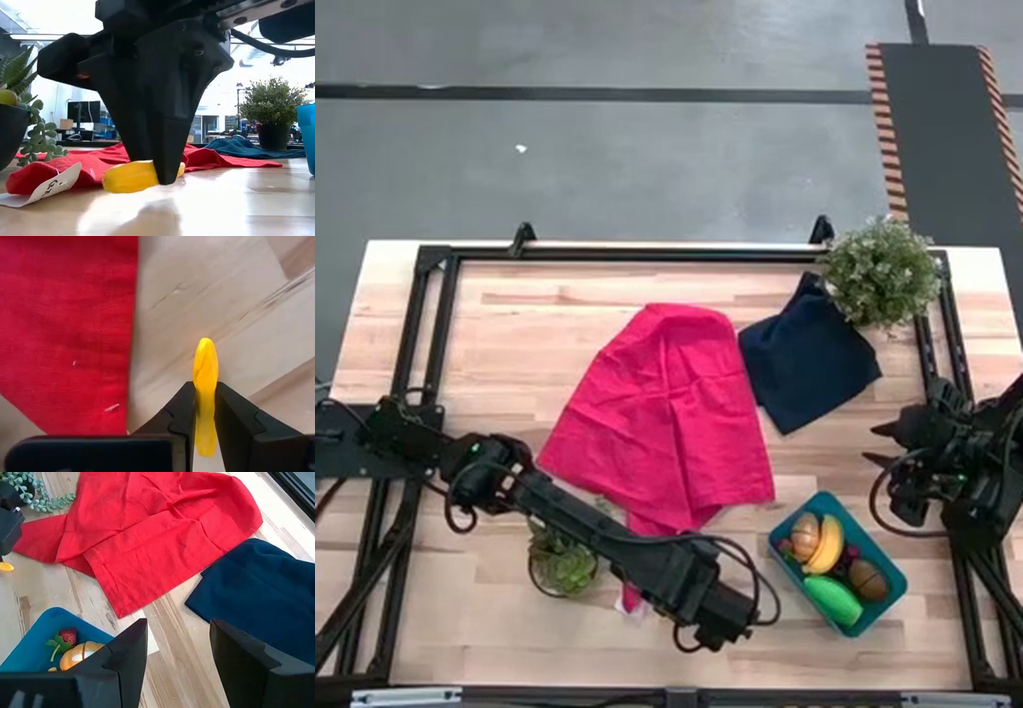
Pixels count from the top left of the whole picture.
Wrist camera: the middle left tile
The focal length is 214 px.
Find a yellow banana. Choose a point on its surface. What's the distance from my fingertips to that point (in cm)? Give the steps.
Where the fingertips would meet: at (208, 393), depth ≈ 11.0 cm
Yellow banana: at (205, 378), depth ≈ 10.2 cm
Ahead = object depth - fingertip depth = 10.2 - 11.0 = -0.8 cm
Right of the fingertips ≈ -0.2 cm
Down from the fingertips ≈ -0.9 cm
Straight-line distance = sqrt(ahead^2 + right^2 + down^2) = sqrt((-0.8)^2 + (-0.2)^2 + (-0.9)^2) = 1.2 cm
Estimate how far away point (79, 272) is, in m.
0.089
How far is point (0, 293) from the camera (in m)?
0.090
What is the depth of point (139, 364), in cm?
11.0
